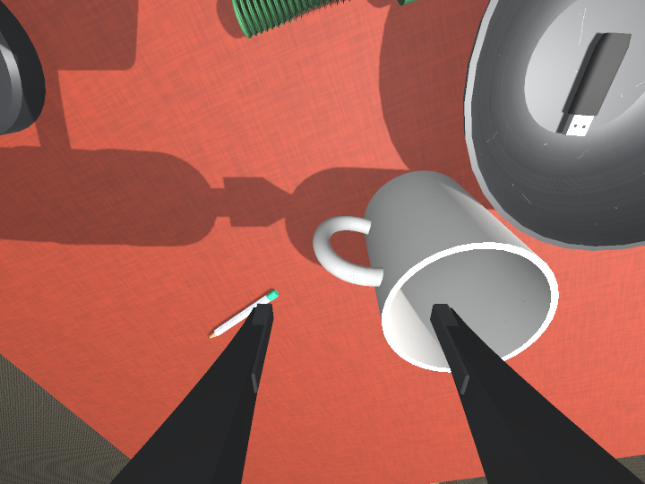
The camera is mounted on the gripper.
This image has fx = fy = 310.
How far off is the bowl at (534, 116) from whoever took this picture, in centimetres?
Around 19.2 cm.

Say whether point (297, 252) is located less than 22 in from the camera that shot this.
Yes

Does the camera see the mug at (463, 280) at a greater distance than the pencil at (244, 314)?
No

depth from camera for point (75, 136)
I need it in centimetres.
21.0 cm.

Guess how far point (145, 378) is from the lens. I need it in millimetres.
Roughly 334 mm.

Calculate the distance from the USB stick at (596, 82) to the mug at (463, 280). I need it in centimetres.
roughly 13.7 cm

